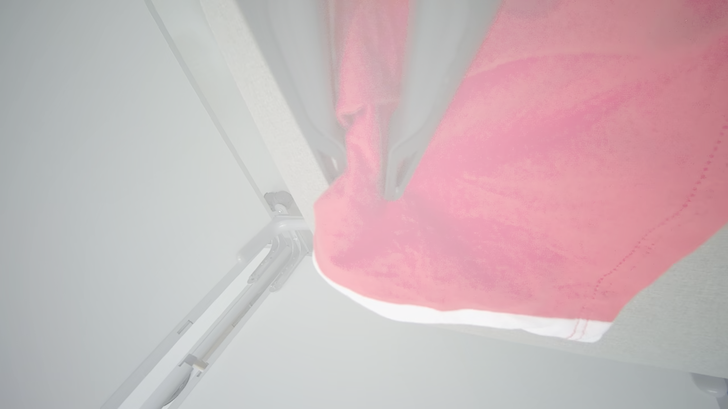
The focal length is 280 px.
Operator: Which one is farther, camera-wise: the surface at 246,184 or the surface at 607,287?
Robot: Probably the surface at 246,184.
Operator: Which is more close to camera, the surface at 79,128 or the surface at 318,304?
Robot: Pretty sure it's the surface at 79,128.
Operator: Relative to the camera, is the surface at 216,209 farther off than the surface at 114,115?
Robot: Yes
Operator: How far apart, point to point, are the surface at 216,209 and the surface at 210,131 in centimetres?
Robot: Straight line: 19.7 cm.
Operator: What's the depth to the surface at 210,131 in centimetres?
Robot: 68.9 cm.
